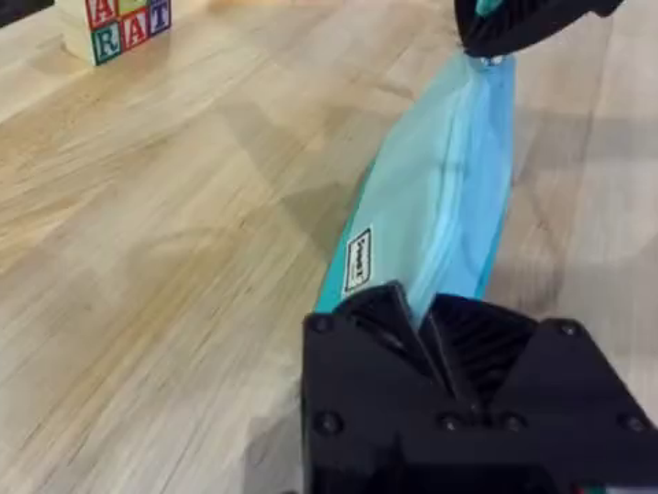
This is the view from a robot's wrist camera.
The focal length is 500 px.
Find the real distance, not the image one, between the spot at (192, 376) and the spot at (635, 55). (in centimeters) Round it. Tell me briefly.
Taking depth into account, the spot at (192, 376) and the spot at (635, 55) are 58 cm apart.
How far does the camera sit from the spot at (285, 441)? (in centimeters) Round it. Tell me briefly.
Looking through the camera, the spot at (285, 441) is about 23 cm away.
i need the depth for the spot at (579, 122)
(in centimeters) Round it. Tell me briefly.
From the lens, the spot at (579, 122) is about 46 cm away.
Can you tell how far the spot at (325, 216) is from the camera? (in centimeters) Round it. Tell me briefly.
In camera coordinates, the spot at (325, 216) has a depth of 32 cm.
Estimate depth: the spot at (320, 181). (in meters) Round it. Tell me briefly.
The depth of the spot at (320, 181) is 0.34 m.
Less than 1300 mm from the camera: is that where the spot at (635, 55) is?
yes
